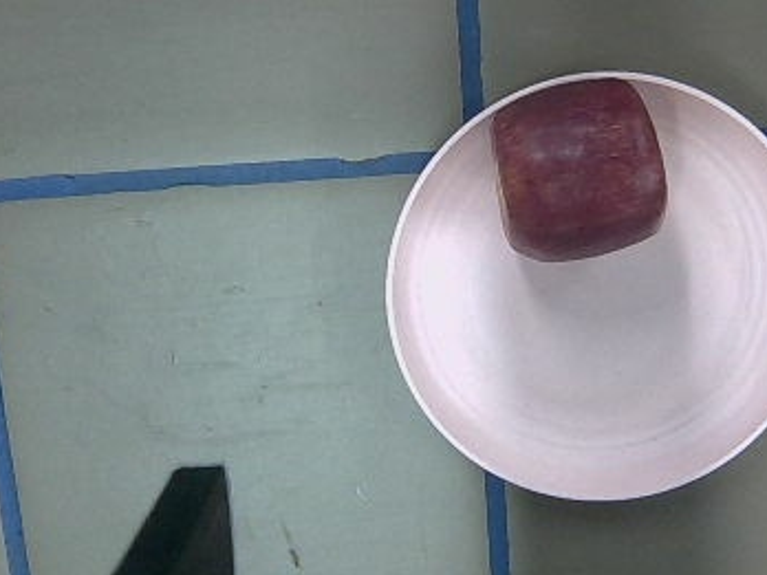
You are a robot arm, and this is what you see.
Operator: Say the move that gets the fingers lined up with the apple.
A) right 28mm, then up 17mm B) left 28mm, then up 17mm
Robot: A)
Operator: Identify whether the plate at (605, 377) is left or right of the gripper in the image.
A) left B) right
Robot: B)
